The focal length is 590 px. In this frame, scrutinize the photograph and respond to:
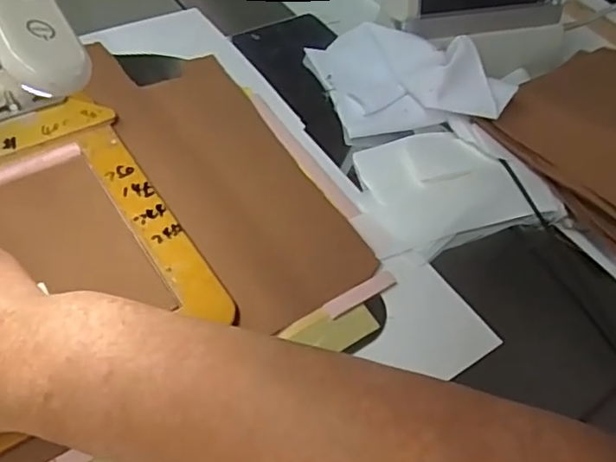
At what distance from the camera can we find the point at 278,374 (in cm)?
23.1

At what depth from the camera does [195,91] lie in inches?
17.29

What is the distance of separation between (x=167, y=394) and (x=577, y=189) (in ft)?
0.985

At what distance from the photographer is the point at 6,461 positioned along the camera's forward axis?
0.267 m

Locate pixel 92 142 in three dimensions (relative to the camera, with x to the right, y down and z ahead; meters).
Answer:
(-0.142, -0.059, 0.387)

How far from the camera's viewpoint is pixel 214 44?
1.564 ft

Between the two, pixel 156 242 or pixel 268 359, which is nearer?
pixel 268 359

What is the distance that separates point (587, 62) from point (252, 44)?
0.890 ft

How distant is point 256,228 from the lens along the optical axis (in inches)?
13.93

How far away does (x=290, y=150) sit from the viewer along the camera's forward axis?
1.350 ft

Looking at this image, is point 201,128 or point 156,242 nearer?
point 156,242

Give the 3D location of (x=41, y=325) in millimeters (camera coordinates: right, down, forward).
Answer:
(-112, 40, 246)

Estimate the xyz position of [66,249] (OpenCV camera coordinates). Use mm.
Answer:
(-139, 11, 338)

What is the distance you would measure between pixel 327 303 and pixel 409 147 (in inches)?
5.41

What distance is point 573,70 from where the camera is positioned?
460mm

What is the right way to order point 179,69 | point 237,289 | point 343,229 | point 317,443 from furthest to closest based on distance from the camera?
point 179,69, point 343,229, point 237,289, point 317,443

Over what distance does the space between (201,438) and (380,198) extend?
0.211 m

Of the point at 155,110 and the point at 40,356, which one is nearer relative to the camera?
the point at 40,356

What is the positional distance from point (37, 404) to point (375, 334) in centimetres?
17.5

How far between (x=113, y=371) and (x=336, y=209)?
0.189 metres

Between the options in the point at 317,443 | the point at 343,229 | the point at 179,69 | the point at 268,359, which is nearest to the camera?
the point at 317,443

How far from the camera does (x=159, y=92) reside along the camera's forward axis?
434 millimetres

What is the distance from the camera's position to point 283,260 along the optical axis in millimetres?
342
